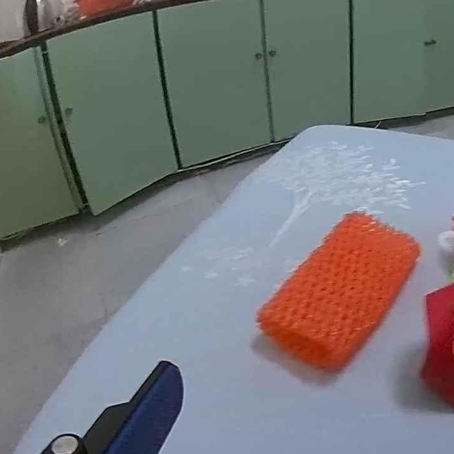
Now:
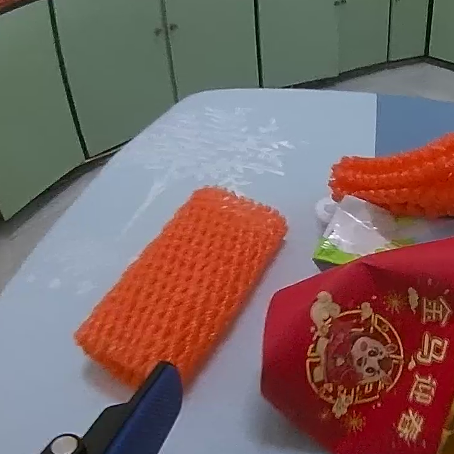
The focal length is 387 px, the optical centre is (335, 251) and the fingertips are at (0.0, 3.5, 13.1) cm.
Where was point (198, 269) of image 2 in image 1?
[361, 274]
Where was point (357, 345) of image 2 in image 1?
out of view
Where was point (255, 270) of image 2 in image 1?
[400, 280]
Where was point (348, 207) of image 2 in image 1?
out of view
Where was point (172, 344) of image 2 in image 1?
[348, 325]
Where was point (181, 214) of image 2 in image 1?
[337, 231]
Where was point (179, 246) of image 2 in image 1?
[342, 256]
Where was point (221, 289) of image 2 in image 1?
[379, 290]
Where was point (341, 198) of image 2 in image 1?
out of view
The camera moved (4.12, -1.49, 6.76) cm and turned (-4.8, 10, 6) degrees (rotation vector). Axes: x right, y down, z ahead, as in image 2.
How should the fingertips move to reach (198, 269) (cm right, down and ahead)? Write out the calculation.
Same point in image 1: (361, 274)
Lens distortion: small
Corrected for the turn = (361, 274) rotated by (4.8, -10, -6) degrees = (294, 242)
Parallax in x = 294 − 198 = 96 px
Pixels from centre = 294 − 335 = -41 px
Depth = (focal length × move right − pixels from centre × move ahead) / parallax = (387 × 4.12 − (-41) × 6.76) / 96 = (1594.44 − (-277.16)) / 96 = 1871.6 / 96 = 19.5 cm
Right of the camera ≈ -7.2 cm
Down from the camera ≈ 0.9 cm
From the fingertips = (right, down, depth) − fingertips = (-7.2, 0.9, 19.5) − (0.0, 3.5, 13.1) = (-7.2, -2.6, 6.4) cm
Between the fingers? no
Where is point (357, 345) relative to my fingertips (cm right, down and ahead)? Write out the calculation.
Same point in image 1: out of view, so can't triangulate
Depth ≈ 13.0 cm
Right of the camera = (x − centre x) × depth / focal length = (357 − 335) × 13.0 / 387 = 0.7 cm
Down from the camera = (y − centre y) × depth / focal length = (345 − 251) × 13.0 / 387 = 3.2 cm
From the fingertips = (right, down, depth) − fingertips = (0.7, 3.2, 13.0) − (0.0, 3.5, 13.1) = (0.7, -0.3, -0.1) cm
Between the fingers? yes
